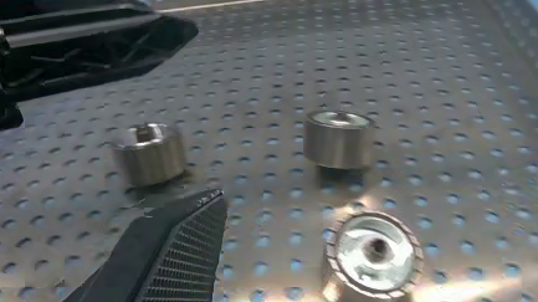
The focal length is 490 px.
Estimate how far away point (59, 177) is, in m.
0.282
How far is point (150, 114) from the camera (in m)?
0.321
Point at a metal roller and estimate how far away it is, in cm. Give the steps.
Position in the image: (338, 136)
Edges: (305, 138), (372, 141)
Size in the image = √((372 - 305)² + (141 - 138)²) = 67 px
Actual size ≈ 3.4 cm
Depth = focal length × actual size / size in the image = 490 × 3.4 / 67 = 24.9 cm
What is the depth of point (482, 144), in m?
0.268
